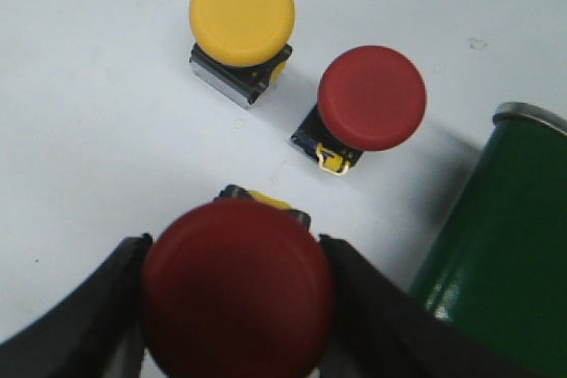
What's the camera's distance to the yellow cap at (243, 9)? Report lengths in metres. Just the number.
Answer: 0.18
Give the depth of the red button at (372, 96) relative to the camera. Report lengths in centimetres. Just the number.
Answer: 18
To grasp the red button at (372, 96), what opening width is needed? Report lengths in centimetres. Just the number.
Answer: 4
